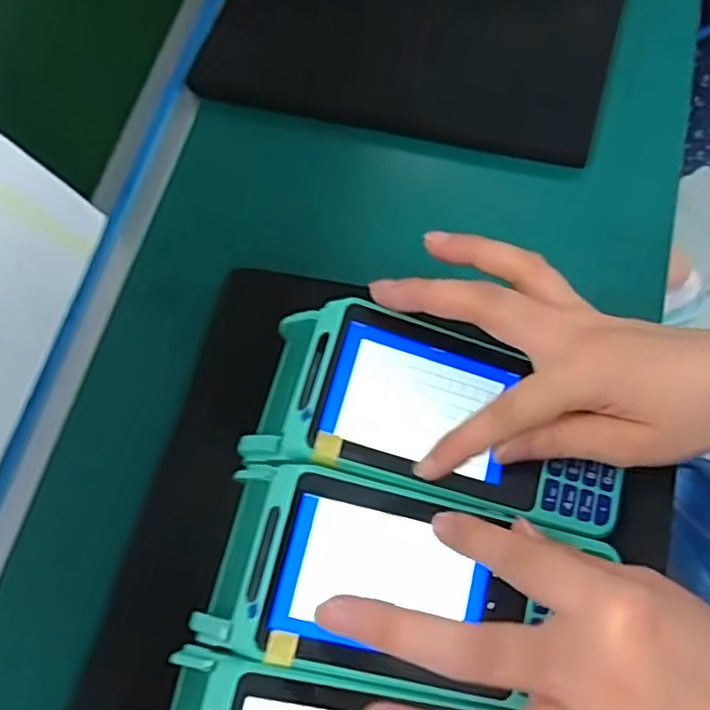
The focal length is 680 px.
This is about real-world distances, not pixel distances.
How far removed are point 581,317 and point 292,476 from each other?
133 mm

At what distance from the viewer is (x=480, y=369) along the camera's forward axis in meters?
0.30

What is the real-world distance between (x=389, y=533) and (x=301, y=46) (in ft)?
1.19

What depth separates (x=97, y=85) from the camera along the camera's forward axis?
1296 mm

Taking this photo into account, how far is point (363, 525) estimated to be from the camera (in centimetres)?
26.8

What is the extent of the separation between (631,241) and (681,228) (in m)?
0.96

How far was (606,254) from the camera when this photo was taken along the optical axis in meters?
0.38

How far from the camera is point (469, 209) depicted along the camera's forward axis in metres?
0.41

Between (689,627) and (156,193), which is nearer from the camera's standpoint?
(689,627)

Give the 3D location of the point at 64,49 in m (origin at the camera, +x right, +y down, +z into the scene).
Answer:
(-0.456, -0.479, 1.238)

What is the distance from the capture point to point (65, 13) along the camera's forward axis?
1.20 meters

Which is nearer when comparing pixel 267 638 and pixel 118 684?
pixel 267 638

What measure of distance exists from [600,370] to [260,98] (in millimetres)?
293

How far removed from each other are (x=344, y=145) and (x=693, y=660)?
1.127ft

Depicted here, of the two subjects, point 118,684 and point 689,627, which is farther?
point 118,684

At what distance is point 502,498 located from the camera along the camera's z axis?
27.8 centimetres

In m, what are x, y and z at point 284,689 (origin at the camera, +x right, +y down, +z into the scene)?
(-0.024, 0.124, 0.241)

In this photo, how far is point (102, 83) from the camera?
129.7 centimetres

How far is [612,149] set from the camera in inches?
15.56

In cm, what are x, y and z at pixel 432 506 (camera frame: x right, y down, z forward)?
(3.3, 6.3, 26.8)

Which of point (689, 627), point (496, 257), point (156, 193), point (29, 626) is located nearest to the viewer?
point (689, 627)

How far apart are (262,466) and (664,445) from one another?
0.546 ft

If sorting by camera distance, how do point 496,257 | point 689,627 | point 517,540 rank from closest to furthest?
point 689,627, point 517,540, point 496,257
